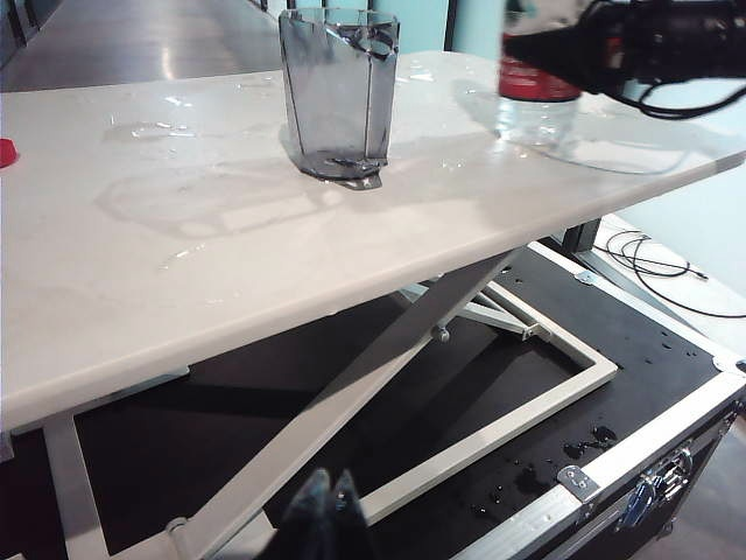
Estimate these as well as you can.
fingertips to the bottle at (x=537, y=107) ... 440mm
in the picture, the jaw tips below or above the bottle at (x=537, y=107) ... below
